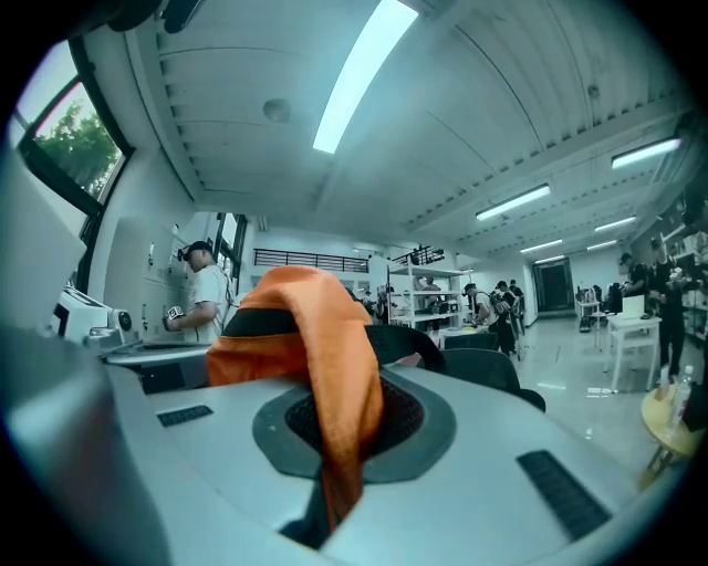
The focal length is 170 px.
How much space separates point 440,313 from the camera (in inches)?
114.35

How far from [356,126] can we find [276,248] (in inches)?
252.17

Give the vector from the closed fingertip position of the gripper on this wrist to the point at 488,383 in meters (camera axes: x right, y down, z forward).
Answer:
(0.387, 0.260, 0.253)

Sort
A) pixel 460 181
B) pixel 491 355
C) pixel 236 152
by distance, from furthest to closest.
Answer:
pixel 460 181 > pixel 236 152 > pixel 491 355

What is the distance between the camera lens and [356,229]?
295.3 cm

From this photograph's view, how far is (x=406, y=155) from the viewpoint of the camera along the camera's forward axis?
1628mm

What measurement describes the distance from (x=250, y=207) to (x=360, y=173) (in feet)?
5.662

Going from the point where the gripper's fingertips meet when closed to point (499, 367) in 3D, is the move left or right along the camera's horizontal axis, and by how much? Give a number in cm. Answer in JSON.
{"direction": "right", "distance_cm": 41.4}

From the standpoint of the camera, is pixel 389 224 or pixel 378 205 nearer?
pixel 378 205

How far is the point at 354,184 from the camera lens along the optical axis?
7.083 feet

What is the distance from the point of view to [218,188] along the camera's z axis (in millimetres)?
1903

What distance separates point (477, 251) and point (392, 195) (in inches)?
129.74

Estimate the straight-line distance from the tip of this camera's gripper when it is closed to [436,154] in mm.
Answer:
2251

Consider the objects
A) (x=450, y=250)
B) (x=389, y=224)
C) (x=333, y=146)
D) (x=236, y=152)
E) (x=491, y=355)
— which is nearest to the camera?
(x=491, y=355)

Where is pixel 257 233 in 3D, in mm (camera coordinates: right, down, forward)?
(-4273, -1785, 6320)

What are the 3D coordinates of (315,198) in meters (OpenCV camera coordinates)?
(-0.664, -1.222, 2.442)

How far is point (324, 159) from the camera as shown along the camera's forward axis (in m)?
1.703

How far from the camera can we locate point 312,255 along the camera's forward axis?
7068 mm

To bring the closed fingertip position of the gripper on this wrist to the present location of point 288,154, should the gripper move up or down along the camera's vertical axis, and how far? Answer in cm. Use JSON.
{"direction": "up", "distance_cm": 144.3}

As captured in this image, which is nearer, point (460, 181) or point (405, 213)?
point (460, 181)

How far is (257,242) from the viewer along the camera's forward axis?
6319 millimetres

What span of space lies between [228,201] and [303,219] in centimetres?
124.1

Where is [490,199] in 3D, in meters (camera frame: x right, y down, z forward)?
(2.096, -1.207, 2.079)

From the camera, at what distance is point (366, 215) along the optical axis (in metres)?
2.995

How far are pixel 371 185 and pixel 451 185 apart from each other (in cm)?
118.6

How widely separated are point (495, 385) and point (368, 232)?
2.964 meters

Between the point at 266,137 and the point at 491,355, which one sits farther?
the point at 266,137
